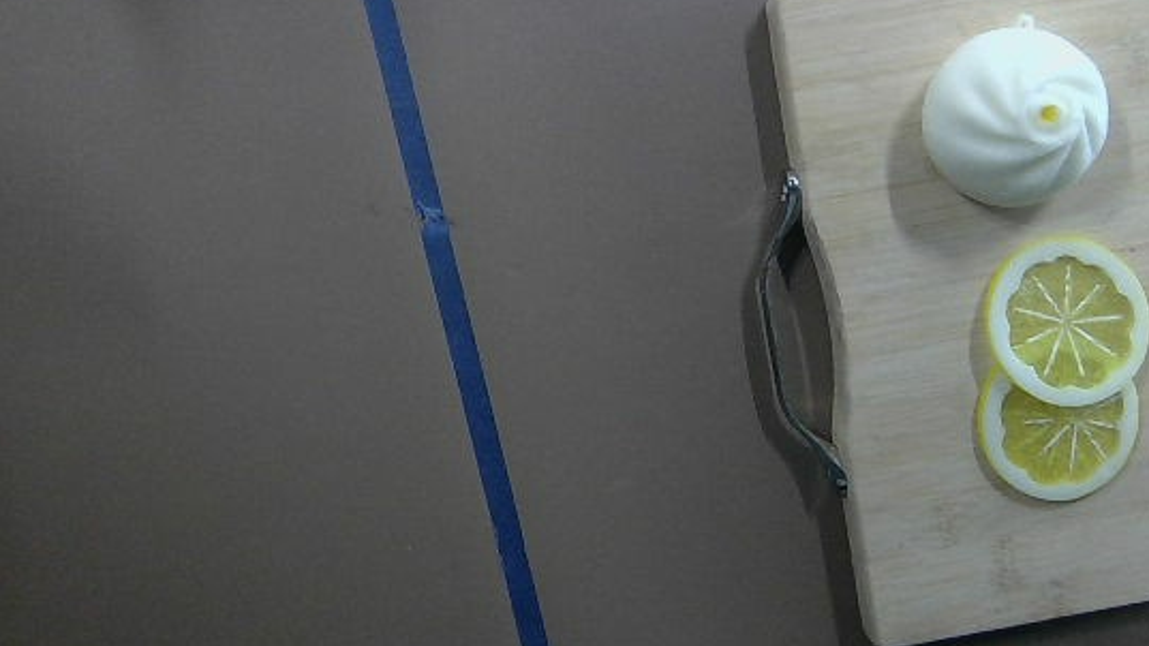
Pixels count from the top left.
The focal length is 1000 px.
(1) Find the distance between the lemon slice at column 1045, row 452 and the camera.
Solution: 13.9 inches or so.
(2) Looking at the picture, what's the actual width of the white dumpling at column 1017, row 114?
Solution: Maybe 2.3 inches.
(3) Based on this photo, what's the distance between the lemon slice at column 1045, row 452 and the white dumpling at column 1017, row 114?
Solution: ~4.9 inches
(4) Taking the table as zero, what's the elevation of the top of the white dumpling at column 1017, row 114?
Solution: It reaches 1.9 inches.
